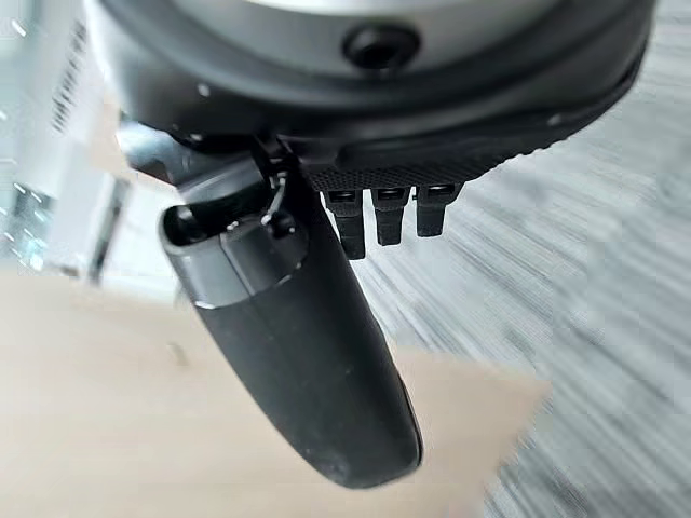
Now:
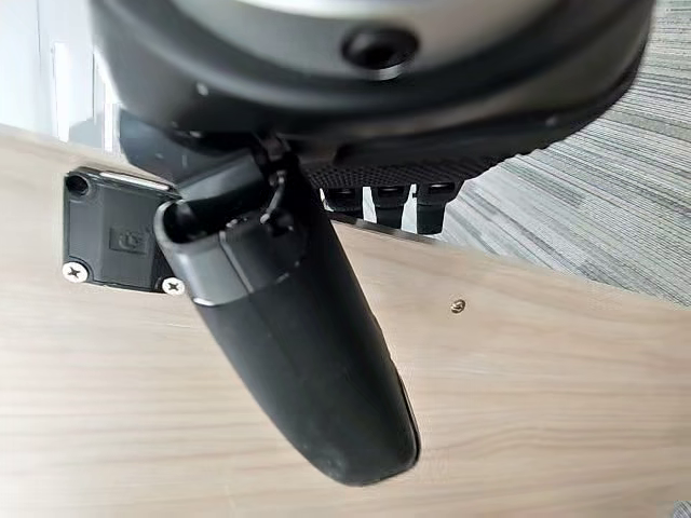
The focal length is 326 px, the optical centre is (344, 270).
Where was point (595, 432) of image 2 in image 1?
hidden
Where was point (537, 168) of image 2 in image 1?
hidden
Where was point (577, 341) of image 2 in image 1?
hidden
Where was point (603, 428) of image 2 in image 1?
hidden
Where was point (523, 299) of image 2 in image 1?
hidden
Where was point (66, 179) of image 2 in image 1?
out of view
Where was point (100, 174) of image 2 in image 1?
out of view
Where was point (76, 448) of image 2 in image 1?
out of view
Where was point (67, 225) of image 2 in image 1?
out of view
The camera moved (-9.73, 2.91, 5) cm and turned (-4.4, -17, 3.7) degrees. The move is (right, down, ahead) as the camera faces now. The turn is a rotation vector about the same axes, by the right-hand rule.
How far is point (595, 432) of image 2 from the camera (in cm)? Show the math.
Match in image 1: hidden, so can't triangulate
Depth ≈ 25.4 cm
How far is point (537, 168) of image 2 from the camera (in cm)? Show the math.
Match in image 1: hidden, so can't triangulate
Depth ≈ 91.2 cm
